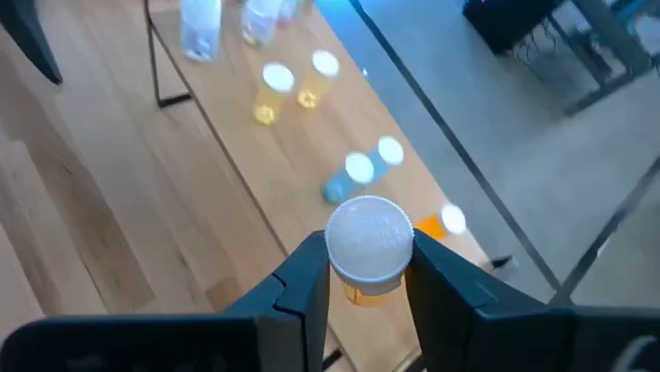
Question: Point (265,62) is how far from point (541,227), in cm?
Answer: 208.1

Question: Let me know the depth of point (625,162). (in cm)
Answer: 264.6

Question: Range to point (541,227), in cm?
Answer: 195.2

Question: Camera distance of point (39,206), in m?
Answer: 0.351

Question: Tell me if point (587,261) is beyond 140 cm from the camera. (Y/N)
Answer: Y

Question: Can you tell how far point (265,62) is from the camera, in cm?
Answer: 35.7

